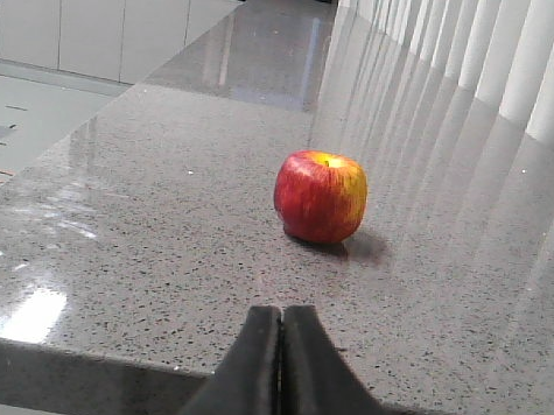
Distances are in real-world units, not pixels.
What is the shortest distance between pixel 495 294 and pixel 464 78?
1134mm

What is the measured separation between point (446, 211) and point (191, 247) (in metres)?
0.29

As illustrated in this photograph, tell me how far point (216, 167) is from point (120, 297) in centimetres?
25.5

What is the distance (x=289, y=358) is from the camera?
0.10m

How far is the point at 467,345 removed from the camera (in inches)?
13.92

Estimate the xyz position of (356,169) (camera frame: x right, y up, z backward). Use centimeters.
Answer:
(6.0, 2.9, -43.5)

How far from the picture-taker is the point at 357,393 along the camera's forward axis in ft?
0.29

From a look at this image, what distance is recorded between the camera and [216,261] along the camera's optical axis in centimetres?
39.1

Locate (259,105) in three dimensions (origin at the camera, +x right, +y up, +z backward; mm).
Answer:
(-27, 154, -862)

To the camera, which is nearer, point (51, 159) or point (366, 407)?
point (366, 407)

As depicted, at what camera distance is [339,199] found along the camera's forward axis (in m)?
0.42

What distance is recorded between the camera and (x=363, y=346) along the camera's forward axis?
1.089ft

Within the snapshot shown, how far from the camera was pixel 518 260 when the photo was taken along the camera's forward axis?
494 mm

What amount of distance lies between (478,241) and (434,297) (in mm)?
138

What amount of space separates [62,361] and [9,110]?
3415mm

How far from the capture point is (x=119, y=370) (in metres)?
0.28

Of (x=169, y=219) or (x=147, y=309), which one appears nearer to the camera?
(x=147, y=309)

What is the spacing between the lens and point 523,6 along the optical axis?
1.18 m

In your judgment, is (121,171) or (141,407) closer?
(141,407)

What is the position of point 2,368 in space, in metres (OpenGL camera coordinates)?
(-0.133, -0.079, -0.284)

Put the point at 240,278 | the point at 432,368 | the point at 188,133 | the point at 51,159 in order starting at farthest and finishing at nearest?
the point at 188,133 → the point at 51,159 → the point at 240,278 → the point at 432,368

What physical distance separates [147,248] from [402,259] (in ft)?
0.64

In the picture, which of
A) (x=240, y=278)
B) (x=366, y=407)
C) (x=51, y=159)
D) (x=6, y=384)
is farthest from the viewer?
(x=51, y=159)
